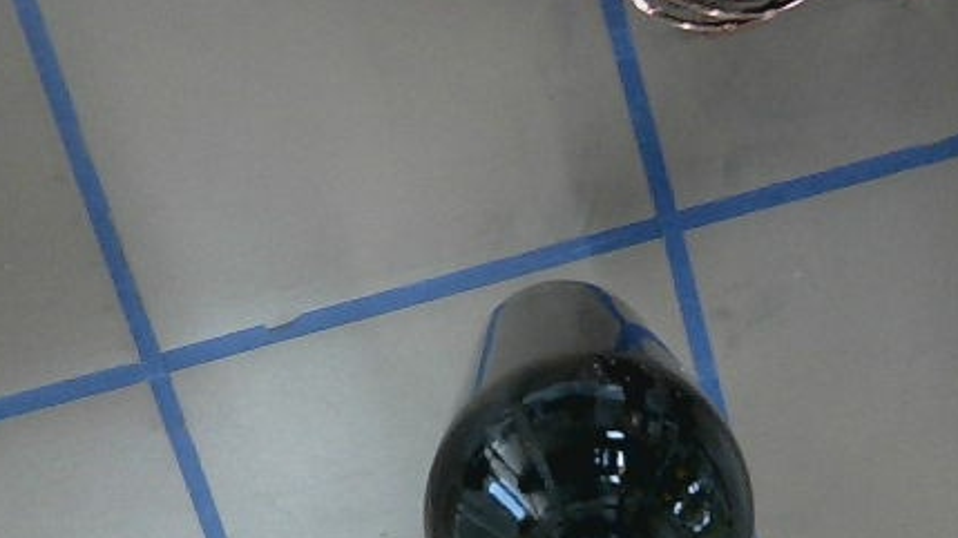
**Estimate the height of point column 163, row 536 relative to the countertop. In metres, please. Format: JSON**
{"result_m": 0.000}

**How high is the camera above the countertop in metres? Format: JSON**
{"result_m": 0.463}

